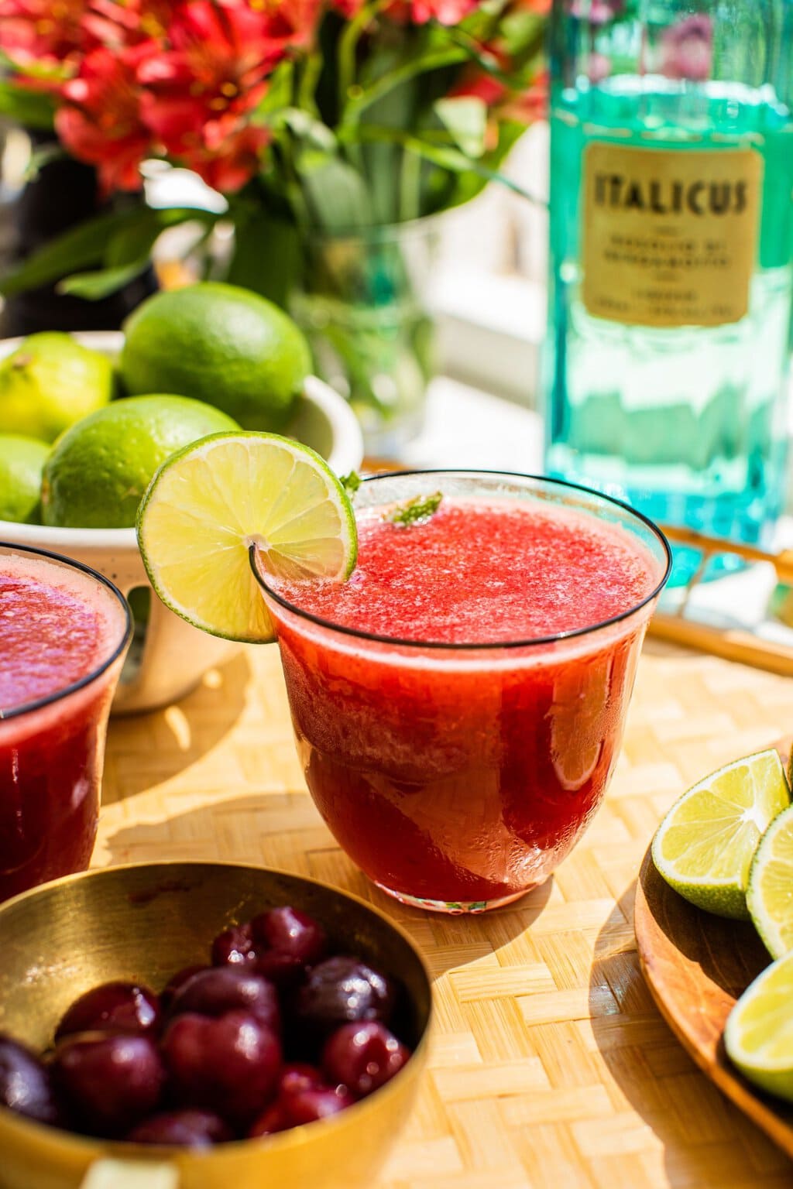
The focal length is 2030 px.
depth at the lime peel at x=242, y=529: 477 millimetres
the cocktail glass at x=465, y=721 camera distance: 445 millimetres
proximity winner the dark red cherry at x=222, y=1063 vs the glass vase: The dark red cherry
